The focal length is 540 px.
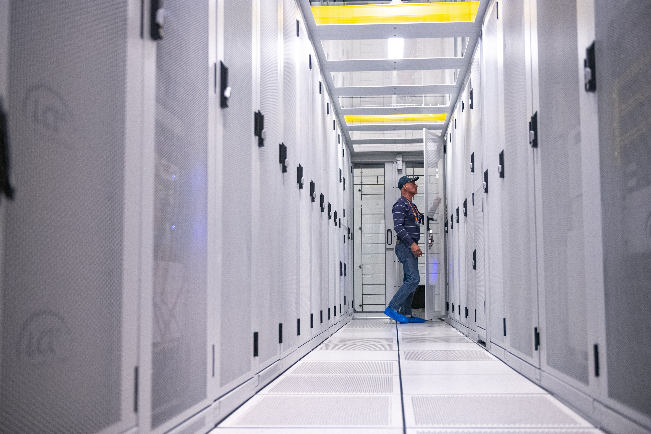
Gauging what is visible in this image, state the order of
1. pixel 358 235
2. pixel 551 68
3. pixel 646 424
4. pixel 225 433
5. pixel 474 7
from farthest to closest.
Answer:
pixel 358 235 > pixel 474 7 > pixel 551 68 > pixel 225 433 > pixel 646 424

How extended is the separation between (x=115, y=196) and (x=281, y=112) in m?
2.03

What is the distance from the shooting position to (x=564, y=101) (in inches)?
82.0

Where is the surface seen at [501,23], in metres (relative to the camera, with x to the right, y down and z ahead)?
(1.09, -1.20, 3.35)

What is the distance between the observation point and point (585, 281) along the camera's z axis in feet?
6.09

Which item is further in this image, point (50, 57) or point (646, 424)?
point (646, 424)

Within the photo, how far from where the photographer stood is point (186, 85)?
5.50ft

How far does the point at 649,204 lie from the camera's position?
139cm

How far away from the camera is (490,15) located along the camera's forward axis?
378 centimetres

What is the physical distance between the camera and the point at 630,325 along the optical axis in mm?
1525

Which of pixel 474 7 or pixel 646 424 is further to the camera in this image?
pixel 474 7

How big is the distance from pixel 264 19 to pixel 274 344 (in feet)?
5.52

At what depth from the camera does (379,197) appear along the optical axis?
325 inches

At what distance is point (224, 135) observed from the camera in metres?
2.04

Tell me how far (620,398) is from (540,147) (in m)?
1.21

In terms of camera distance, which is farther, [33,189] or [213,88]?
[213,88]

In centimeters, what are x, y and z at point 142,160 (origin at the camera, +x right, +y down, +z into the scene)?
(-46, -14, 136)

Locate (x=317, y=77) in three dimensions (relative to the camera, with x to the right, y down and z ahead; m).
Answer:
(-0.07, -1.26, 4.90)

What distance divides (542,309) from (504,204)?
970mm

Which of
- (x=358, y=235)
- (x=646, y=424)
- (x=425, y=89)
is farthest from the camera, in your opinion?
(x=358, y=235)

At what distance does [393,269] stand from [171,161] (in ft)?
21.9

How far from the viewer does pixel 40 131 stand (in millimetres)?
968

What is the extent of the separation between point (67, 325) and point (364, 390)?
1591 millimetres
